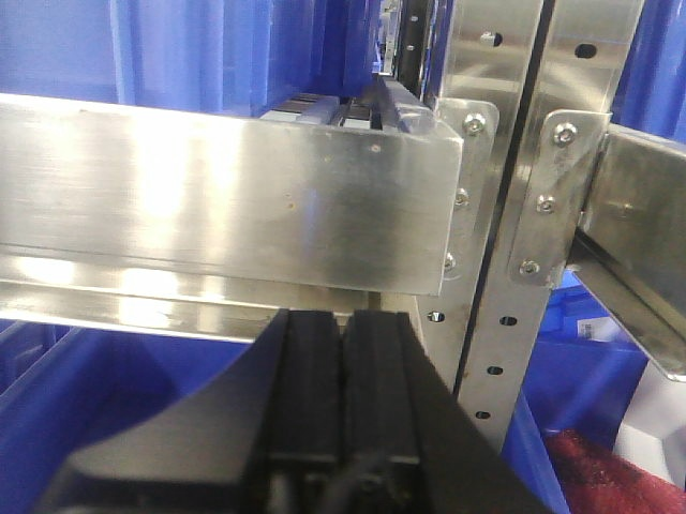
From the camera, how far is the spot at pixel (490, 146)? In cm, please. Just the number.
33.5
the depth at the spot at pixel (584, 376)? In cm, please. Just the number.
87.4
distance from the spot at pixel (419, 493) to the spot at pixel (25, 118)? In cm, please. Just the number.
21.2
Of the two, the spot at pixel (524, 291) and the spot at pixel (93, 58), which one is farther back?
spot at pixel (524, 291)
What is the distance between the camera and the spot at pixel (419, 493)? In cm, please. Just the number.
6.5
Looking at this photo, what's the depth of the spot at pixel (25, 118)? In cm, please. Just the number.
21.1
How far away from the viewer does the spot at pixel (362, 258) sit? In cm, please. Just the number.
22.6
How distant is the spot at pixel (362, 258) from the spot at pixel (524, 291)? In cm, please. Just the number.
21.1
